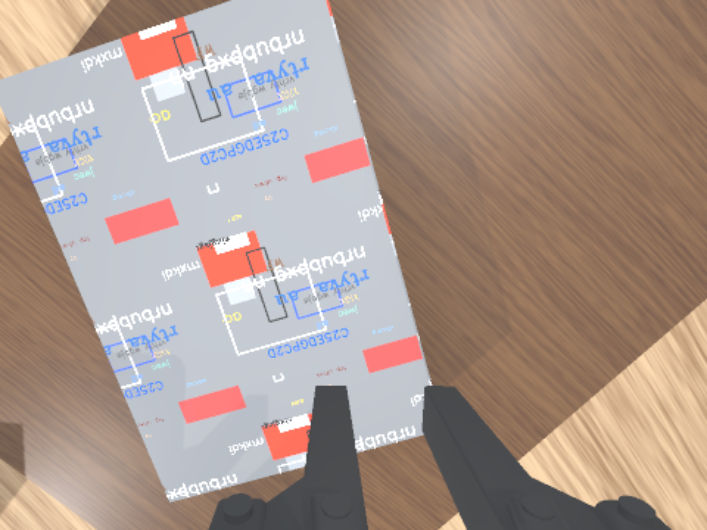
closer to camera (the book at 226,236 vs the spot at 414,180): book at 226,236
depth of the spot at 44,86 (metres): 0.14
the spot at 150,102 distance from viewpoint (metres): 0.14
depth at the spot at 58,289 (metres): 0.18
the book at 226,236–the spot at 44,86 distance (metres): 0.09
